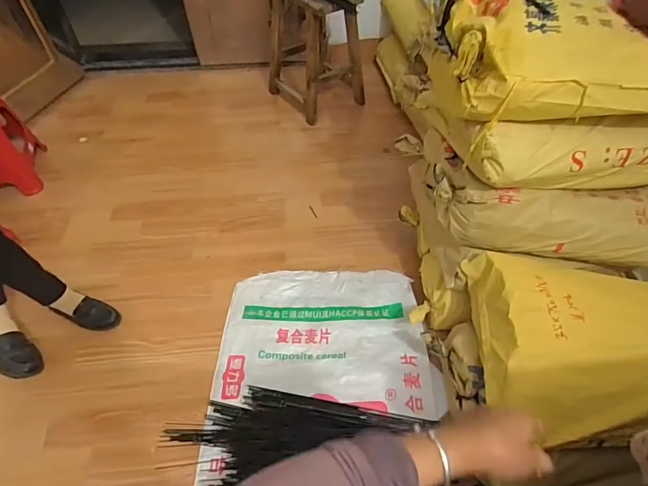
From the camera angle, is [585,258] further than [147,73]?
No

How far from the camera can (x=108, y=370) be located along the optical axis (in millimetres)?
1296

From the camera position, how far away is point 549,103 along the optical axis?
2.771 feet

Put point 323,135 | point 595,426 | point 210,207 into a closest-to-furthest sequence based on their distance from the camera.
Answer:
point 595,426
point 210,207
point 323,135

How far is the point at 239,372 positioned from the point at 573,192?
3.477 ft

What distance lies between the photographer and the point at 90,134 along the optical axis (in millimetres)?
2151

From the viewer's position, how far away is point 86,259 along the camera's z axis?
160.0 cm

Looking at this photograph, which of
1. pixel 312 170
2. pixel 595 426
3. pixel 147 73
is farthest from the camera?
pixel 147 73

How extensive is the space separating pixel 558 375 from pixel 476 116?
0.600 meters

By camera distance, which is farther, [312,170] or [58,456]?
[312,170]

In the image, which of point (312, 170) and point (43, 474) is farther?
point (312, 170)

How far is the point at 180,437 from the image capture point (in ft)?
3.620

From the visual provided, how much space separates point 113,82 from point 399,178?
71.96 inches

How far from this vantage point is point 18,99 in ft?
7.394

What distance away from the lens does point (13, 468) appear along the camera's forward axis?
3.603 ft

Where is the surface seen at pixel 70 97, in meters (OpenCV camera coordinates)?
(-1.434, -0.823, 2.406)

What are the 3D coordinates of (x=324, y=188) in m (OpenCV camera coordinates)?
(0.004, -0.254, 1.966)

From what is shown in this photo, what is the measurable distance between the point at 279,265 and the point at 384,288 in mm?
419

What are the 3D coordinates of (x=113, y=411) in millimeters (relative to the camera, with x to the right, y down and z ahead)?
(-610, 492, 1200)

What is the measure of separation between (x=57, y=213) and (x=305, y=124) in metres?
1.210

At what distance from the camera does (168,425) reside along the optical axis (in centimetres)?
113.8

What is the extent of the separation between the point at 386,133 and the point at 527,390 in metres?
1.794

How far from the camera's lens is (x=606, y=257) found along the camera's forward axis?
44.84 inches
